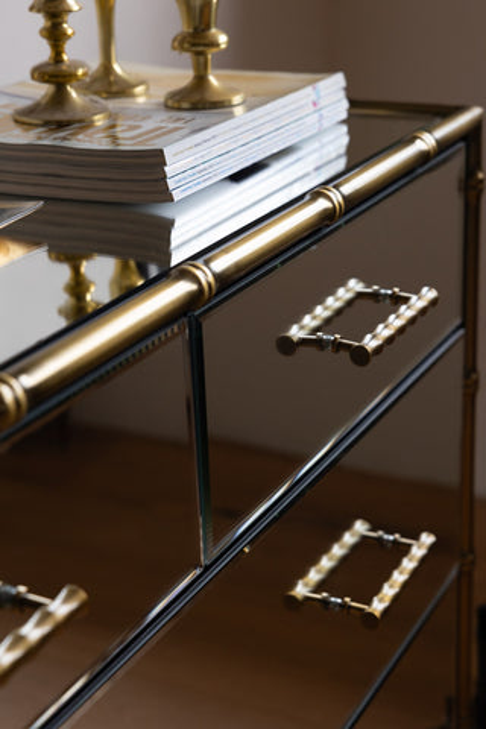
how long is the thing, the candlestick base located at 204,94
[feet]
=> 0.2
What distance separates the drawer located at 315,374 from the camera, in feet?
=> 5.1
how far the drawer located at 315,374 from the candlestick base located at 204,94
[feet]
=> 0.9
